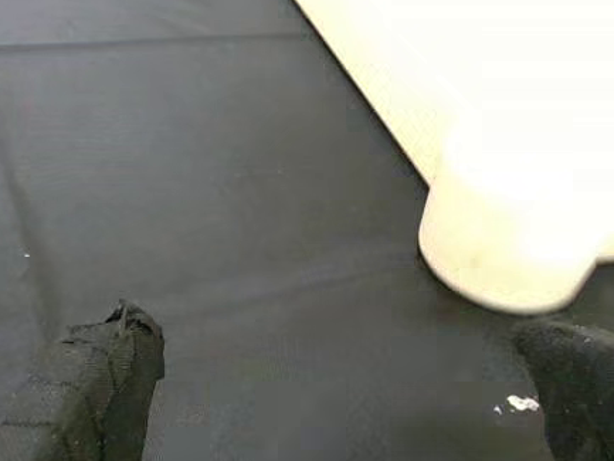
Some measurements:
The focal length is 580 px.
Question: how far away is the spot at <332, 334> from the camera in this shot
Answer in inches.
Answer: 7.1 in

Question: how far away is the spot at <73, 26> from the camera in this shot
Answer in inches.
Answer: 12.3 in

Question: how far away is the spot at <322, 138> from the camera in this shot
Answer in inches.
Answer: 10.5 in

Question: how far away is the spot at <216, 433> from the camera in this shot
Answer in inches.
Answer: 5.9 in

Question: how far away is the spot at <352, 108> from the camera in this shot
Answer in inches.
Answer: 11.5 in

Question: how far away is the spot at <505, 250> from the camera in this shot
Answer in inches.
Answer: 7.4 in

